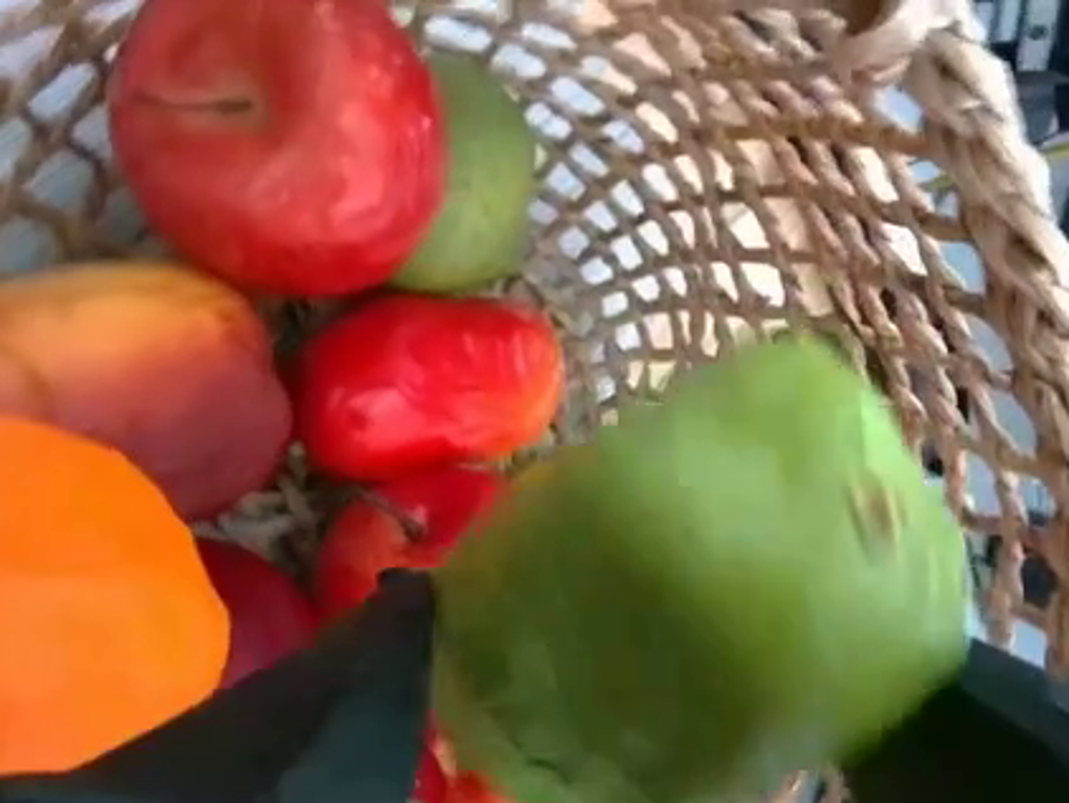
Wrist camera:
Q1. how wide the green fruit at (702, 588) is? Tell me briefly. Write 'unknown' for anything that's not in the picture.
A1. Close to 3.8 cm.

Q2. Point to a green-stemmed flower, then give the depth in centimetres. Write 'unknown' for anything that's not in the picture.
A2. unknown

